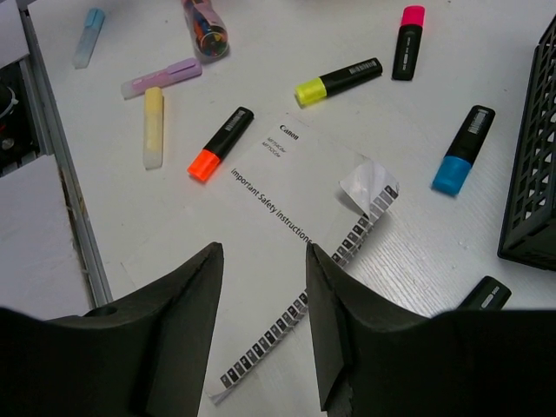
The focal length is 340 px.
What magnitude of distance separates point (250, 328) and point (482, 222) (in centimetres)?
24.1

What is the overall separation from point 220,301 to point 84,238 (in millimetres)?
195

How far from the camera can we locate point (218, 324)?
326 mm

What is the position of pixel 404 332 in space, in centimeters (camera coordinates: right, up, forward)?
(1.6, -1.5, 4.2)

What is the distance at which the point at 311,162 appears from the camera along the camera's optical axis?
362 millimetres

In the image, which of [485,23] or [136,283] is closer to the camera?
[136,283]

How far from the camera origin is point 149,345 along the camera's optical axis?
65mm

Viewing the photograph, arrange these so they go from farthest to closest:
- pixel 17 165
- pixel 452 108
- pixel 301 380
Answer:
pixel 17 165
pixel 452 108
pixel 301 380

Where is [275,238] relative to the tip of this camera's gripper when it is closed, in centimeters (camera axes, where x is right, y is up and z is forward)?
(0.4, -0.9, 19.4)

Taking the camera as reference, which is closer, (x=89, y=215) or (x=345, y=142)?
(x=345, y=142)

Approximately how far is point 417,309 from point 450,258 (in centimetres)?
5.8

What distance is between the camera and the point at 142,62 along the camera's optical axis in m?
0.507

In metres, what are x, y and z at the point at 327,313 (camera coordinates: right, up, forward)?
(0.013, -0.026, 0.089)

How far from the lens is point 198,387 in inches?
4.12

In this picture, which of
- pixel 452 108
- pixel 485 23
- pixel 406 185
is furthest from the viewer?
pixel 485 23

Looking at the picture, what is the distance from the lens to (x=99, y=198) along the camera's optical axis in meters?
0.424

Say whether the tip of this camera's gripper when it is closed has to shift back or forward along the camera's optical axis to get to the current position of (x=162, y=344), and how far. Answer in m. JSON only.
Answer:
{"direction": "back", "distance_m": 0.078}

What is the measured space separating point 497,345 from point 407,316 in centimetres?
4.3

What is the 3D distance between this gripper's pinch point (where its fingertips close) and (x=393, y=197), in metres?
0.188

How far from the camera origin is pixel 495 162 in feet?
1.121

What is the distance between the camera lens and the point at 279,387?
300 mm

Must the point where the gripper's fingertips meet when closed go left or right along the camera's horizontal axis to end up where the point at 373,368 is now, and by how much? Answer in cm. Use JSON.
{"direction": "right", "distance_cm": 2.2}

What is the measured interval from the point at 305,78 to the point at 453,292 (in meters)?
0.301

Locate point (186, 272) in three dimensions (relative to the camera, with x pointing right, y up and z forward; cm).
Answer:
(-2.9, -1.9, 10.7)

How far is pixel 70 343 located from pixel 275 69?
45.5 cm

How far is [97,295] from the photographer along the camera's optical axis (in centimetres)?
37.0

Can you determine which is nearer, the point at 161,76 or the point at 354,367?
the point at 354,367
